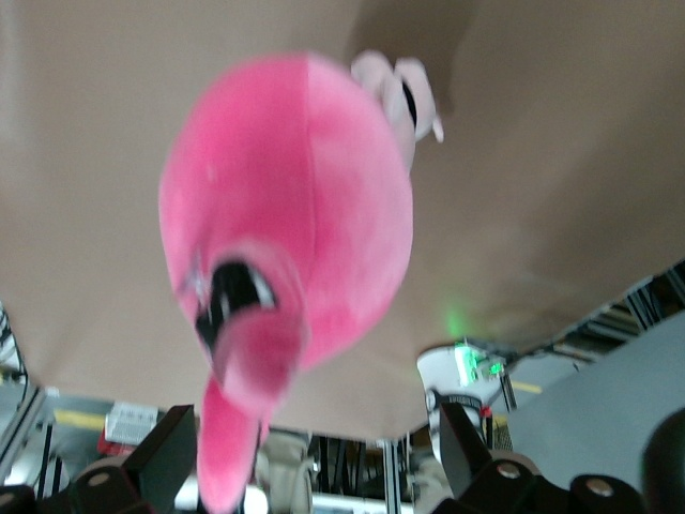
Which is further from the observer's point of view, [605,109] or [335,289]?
[605,109]

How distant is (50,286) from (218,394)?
2.805ft

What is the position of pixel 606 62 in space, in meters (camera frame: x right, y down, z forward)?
(0.316, -0.237, 0.496)

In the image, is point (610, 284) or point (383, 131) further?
point (610, 284)

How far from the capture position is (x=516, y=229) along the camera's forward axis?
70.9 centimetres

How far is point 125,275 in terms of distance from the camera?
32.07 inches

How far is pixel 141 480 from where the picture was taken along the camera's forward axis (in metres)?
0.112

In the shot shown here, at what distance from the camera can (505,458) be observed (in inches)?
4.37

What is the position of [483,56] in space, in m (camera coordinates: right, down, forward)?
(0.166, -0.243, 0.493)

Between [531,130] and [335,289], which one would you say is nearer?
[335,289]

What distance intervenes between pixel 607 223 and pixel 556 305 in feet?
0.802

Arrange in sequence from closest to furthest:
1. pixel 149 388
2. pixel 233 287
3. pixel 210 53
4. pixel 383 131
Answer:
pixel 233 287 < pixel 383 131 < pixel 210 53 < pixel 149 388

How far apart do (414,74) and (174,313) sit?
71.0 cm

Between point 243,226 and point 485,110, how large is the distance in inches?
17.58

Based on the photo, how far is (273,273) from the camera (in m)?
0.184

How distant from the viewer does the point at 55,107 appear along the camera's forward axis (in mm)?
550

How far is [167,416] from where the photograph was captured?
0.455 feet

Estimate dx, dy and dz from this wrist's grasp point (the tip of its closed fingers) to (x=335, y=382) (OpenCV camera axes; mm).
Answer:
(-16, 292, 1010)

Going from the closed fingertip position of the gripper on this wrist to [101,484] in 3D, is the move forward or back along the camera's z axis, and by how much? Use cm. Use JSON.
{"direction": "back", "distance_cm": 6.3}

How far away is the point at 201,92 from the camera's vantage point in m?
0.532

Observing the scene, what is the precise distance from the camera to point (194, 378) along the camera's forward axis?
3.810 feet

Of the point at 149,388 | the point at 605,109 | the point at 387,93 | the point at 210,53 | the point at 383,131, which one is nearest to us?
the point at 383,131

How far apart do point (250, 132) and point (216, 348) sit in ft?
0.388

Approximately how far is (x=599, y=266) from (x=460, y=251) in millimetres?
275

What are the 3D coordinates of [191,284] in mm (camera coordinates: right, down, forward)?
(-82, 14, 220)

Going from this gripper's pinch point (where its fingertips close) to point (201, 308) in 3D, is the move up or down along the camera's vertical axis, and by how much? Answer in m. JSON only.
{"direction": "up", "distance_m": 0.036}

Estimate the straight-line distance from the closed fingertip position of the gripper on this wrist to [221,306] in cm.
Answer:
6.1
